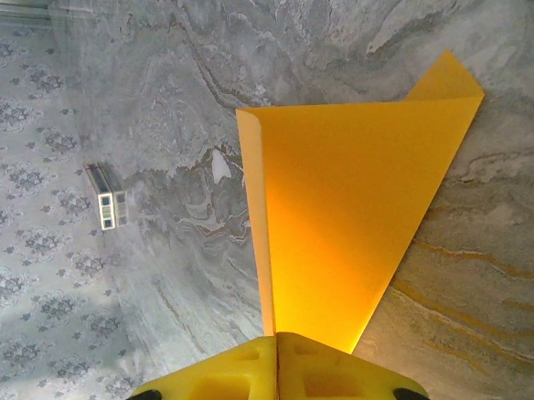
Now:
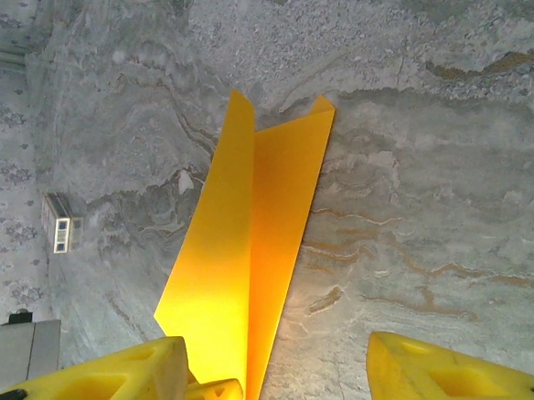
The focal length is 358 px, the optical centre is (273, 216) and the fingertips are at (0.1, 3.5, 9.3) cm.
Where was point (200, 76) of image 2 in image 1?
[224, 0]
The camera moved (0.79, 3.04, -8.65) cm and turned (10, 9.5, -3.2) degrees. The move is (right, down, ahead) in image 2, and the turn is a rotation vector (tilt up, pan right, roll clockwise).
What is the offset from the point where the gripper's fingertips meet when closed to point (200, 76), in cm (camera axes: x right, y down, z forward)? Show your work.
Same point in image 1: (224, 0)
Lens distortion: small
Without the rotation = (224, 0) rotated by (-10, -9.5, 3.2) degrees = (178, 69)
Parallax in x = 178 − 200 = -22 px
Pixels from centre = 178 − 273 = -95 px
Depth = (focal length × move right − pixels from centre × move ahead) / parallax = (358 × 0.79 − (-95) × (-8.65)) / (-22) = (282.82 − 821.75) / (-22) = -538.93 / (-22) = 24.5 cm
Right of the camera = (x − centre x) × depth / focal length = (200 − 273) × 24.5 / 358 = -5.0 cm
Down from the camera = (y − centre y) × depth / focal length = (76 − 216) × 24.5 / 358 = -9.6 cm
Offset = (right, down, depth) − fingertips = (-5.0, -9.6, 24.5) − (0.1, 3.5, 9.3) = (-5.1, -13.1, 15.2) cm
Between the fingers? no
